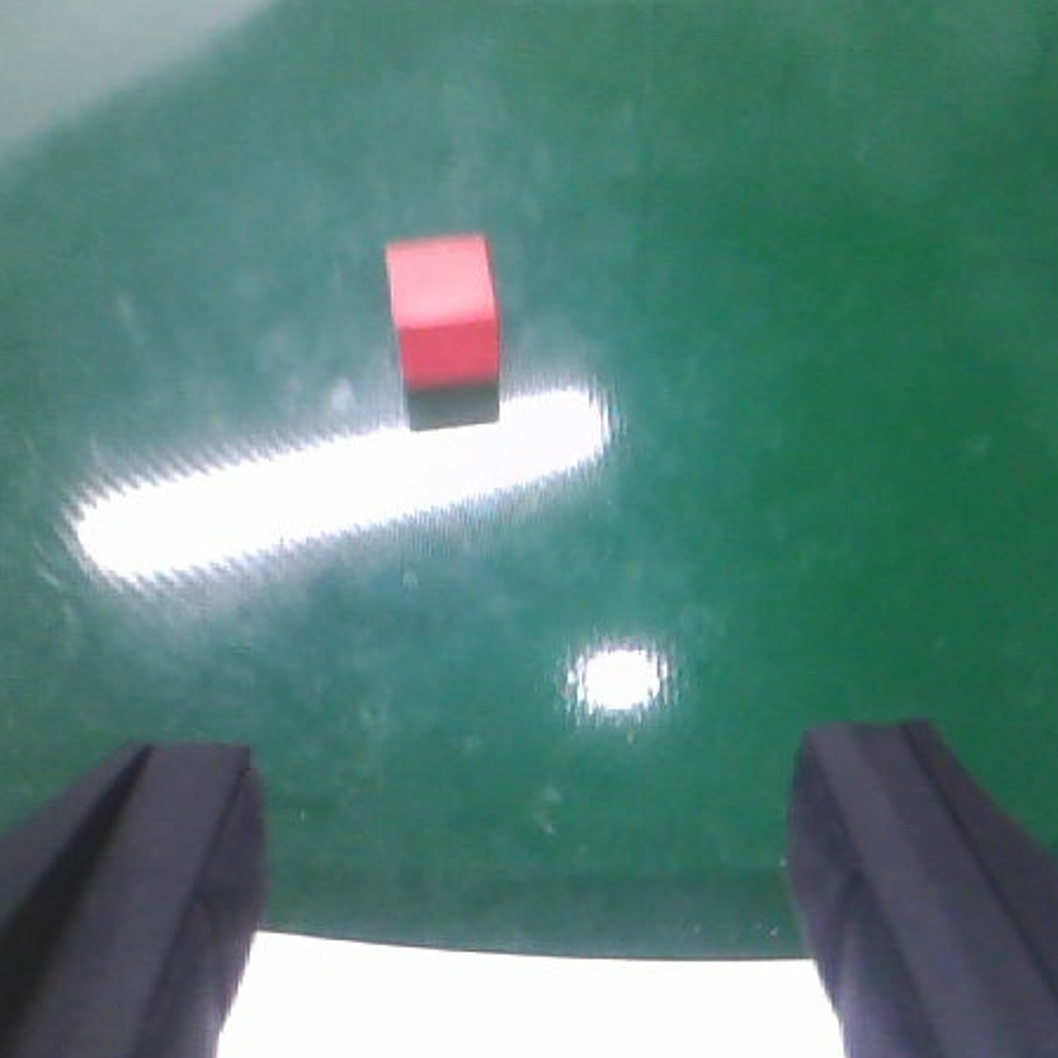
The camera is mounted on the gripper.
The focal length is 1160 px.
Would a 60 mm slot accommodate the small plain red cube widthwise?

Yes.

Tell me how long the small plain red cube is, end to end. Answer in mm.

Around 52 mm.

